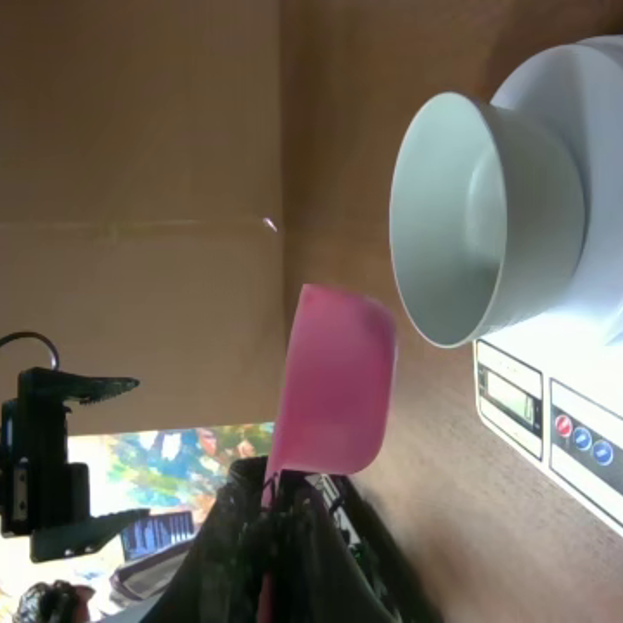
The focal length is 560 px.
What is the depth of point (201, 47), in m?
1.00
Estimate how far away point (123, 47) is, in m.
0.97
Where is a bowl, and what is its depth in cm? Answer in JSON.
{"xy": [487, 205], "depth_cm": 30.7}
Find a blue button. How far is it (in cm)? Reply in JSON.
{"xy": [603, 449], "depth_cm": 26.4}
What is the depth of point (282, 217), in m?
1.07
